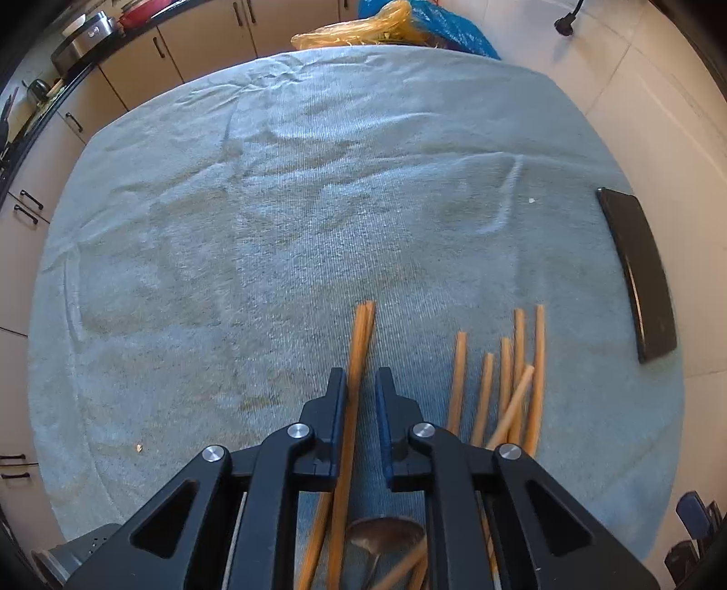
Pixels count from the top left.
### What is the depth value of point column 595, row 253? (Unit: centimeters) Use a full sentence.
Looking through the camera, point column 595, row 253 is about 16.1 centimetres away.

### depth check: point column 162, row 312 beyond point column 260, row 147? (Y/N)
N

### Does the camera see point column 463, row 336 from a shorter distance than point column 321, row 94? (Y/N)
Y

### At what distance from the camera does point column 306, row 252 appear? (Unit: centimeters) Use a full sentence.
Along the camera's viewing axis, point column 306, row 252 is 15.6 centimetres out.

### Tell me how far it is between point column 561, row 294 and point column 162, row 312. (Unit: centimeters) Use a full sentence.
A straight line from point column 561, row 294 to point column 162, row 312 would be 26.1 centimetres long.

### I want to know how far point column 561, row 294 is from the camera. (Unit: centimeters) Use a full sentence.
Point column 561, row 294 lies at roughly 15.2 centimetres from the camera.

